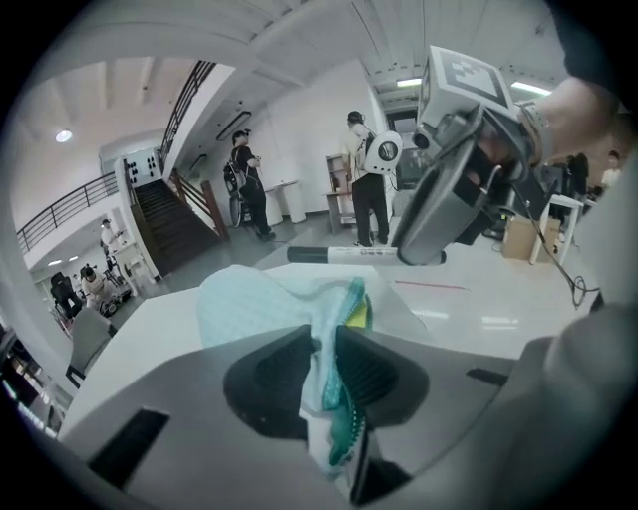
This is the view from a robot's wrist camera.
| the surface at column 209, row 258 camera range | 199 cm |
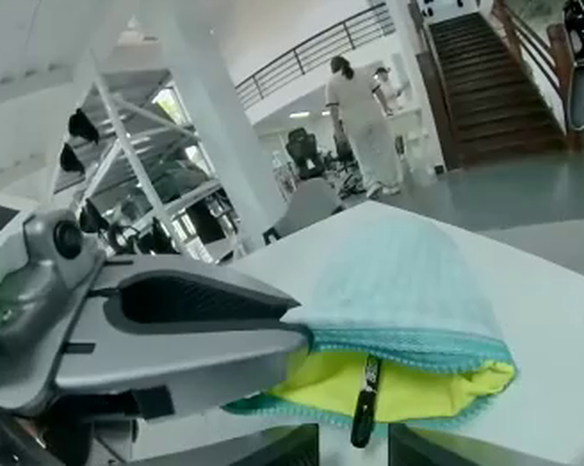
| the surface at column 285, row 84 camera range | 670 cm |
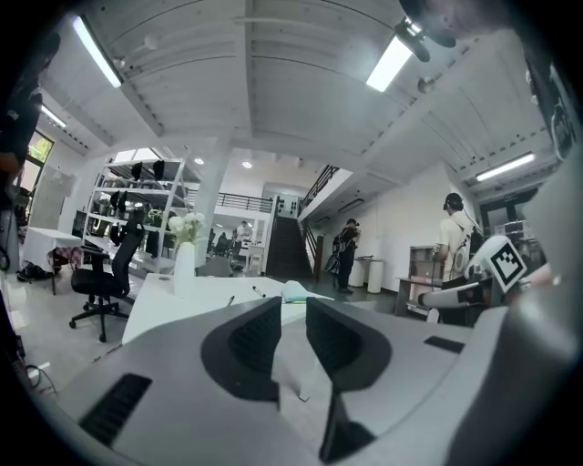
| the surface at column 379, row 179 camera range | 280 cm |
